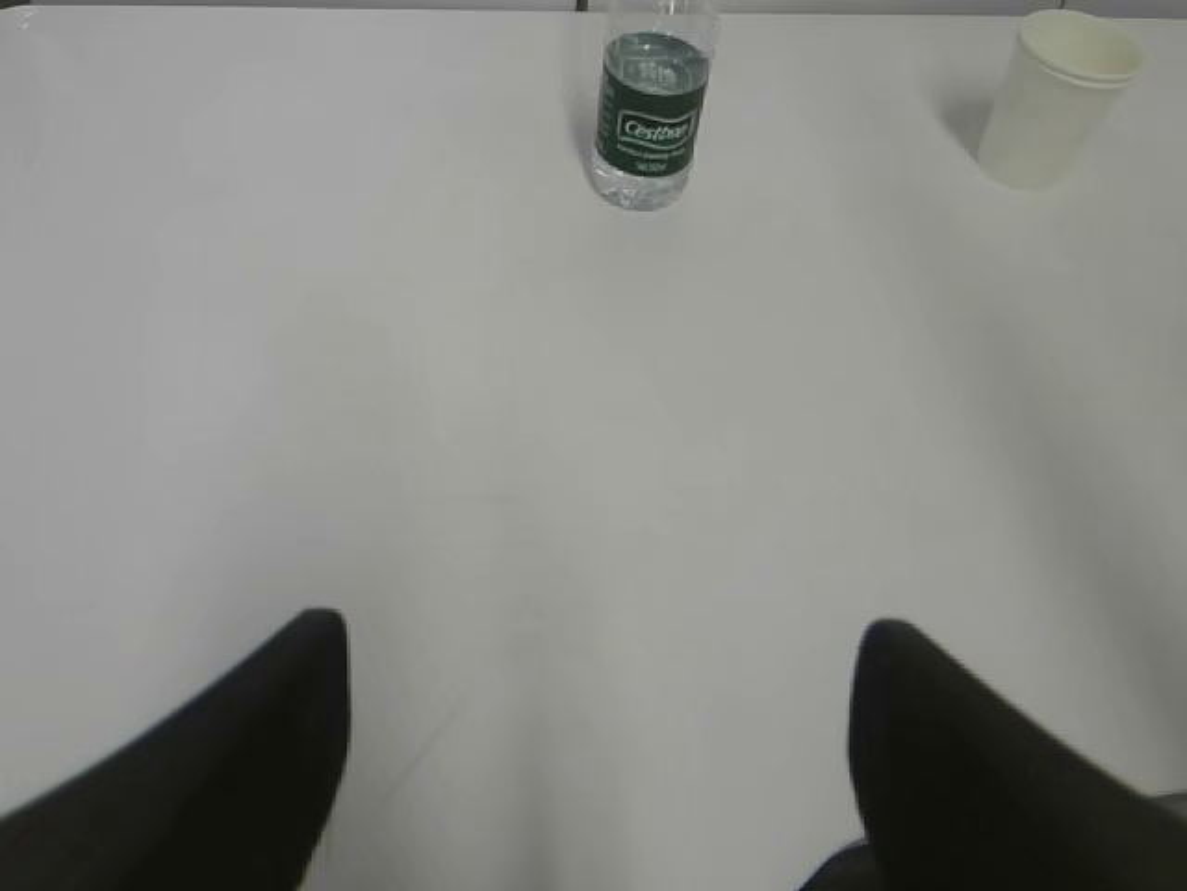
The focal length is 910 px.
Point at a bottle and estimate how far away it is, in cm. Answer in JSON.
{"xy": [650, 112], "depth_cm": 49.4}
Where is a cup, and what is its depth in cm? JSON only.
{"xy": [1056, 103], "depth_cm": 54.3}
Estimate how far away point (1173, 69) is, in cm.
69.1
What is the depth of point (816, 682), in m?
0.367
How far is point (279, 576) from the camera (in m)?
0.380
